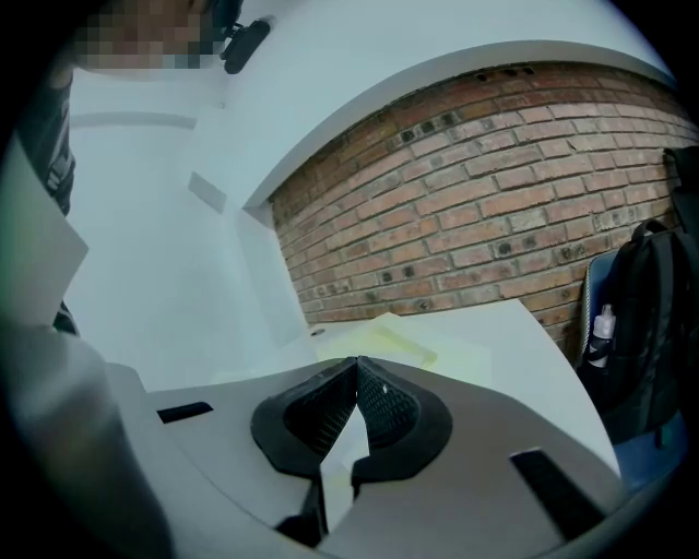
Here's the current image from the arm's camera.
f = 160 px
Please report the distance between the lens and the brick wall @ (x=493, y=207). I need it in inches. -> 13.6in
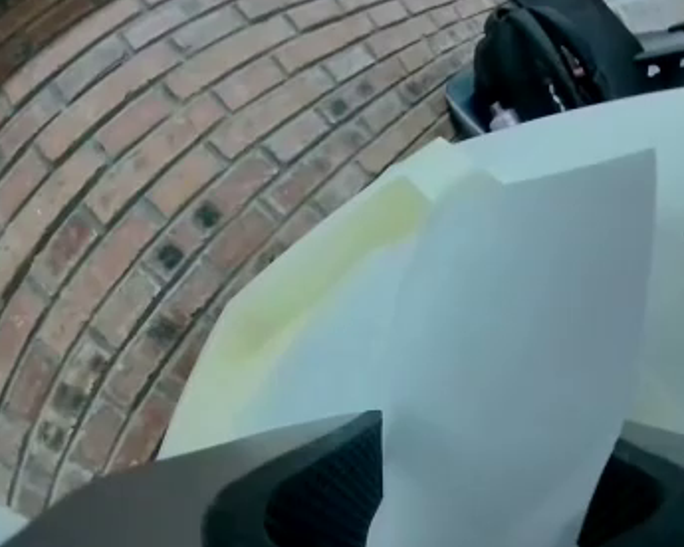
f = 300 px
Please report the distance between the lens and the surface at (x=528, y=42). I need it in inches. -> 15.6in
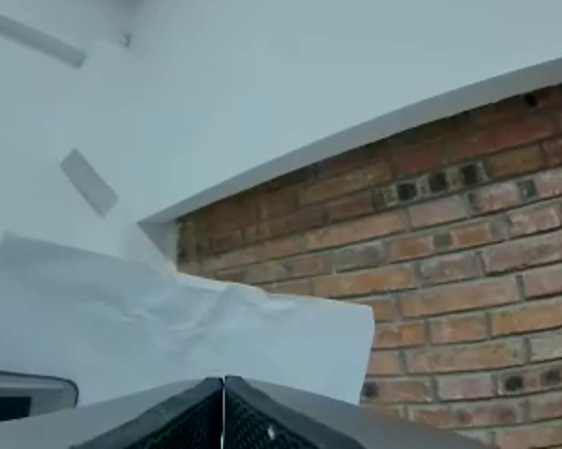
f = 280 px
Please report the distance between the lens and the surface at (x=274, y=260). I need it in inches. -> 29.2in
